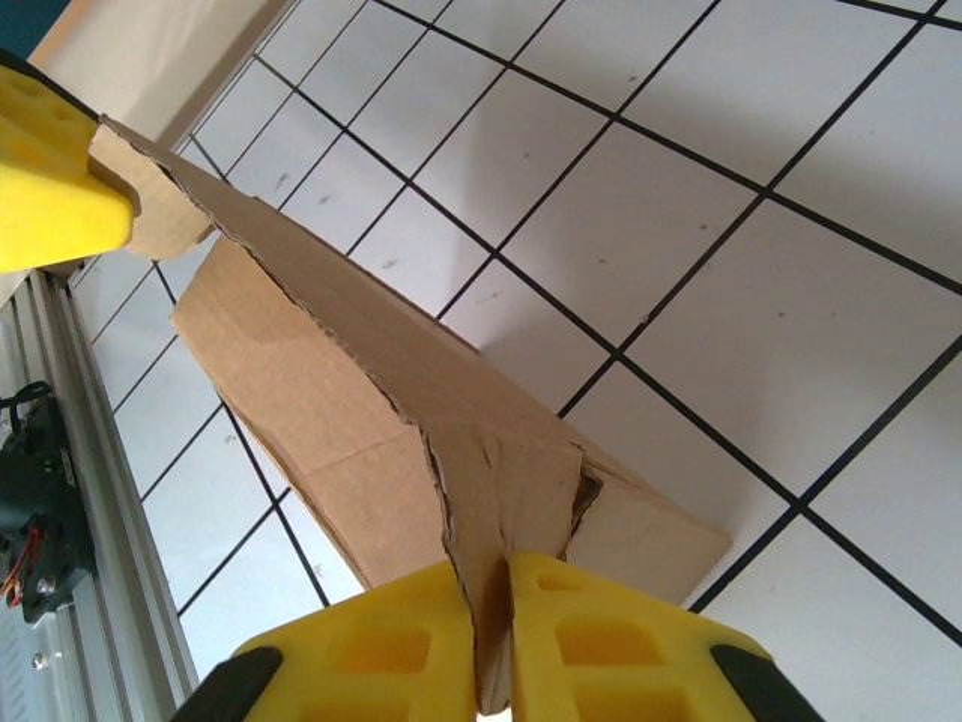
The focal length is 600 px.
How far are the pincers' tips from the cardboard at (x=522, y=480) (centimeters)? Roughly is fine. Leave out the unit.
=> 2
